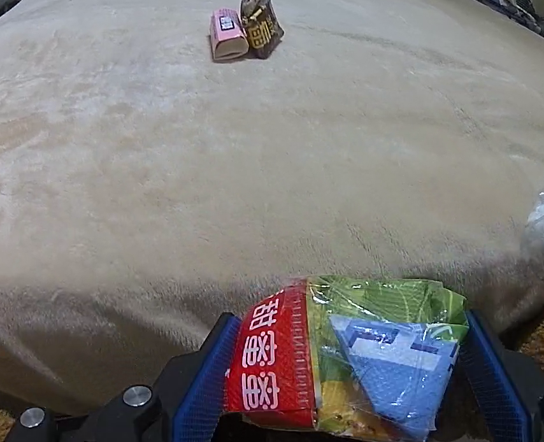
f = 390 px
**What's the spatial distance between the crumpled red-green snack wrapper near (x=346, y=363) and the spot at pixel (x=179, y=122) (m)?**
about 0.223m

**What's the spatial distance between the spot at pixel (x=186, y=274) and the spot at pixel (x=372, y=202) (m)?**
about 0.126m

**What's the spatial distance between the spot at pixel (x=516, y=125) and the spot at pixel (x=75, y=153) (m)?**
about 0.417m

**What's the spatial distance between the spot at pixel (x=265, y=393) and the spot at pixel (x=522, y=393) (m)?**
about 0.062m

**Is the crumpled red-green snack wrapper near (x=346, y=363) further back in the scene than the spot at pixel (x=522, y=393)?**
yes

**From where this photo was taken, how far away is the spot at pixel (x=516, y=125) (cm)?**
about 35.8cm

